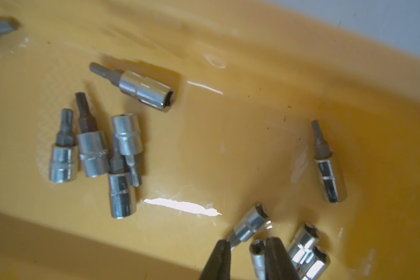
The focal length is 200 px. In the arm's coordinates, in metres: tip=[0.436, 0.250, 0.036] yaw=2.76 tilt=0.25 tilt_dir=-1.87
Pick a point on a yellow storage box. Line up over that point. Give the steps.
Yellow storage box: pixel (275, 72)
Going straight down, the gripper lands at: (237, 224)
Error right in the picture ≈ 0.016 m
Error up in the picture ≈ 0.075 m
Picture right, in the arm's axes = (cos(yaw), sin(yaw)) = (cos(2.76), sin(2.76)) = (-0.928, 0.372)
Picture up, in the arm's axes = (-sin(yaw), cos(yaw)) = (-0.372, -0.928)
Move = error right × picture right + error up × picture up = 0.016 × (-0.928, 0.372) + 0.075 × (-0.372, -0.928) = (-0.043, -0.064) m
New position = tip + move = (0.436, 0.250) + (-0.043, -0.064) = (0.393, 0.186) m
Distance to move = √((-0.043)² + (-0.064)²) = 0.077 m
Lined up already (within 0.02 m)? 0.077 ≥ 0.02, so no
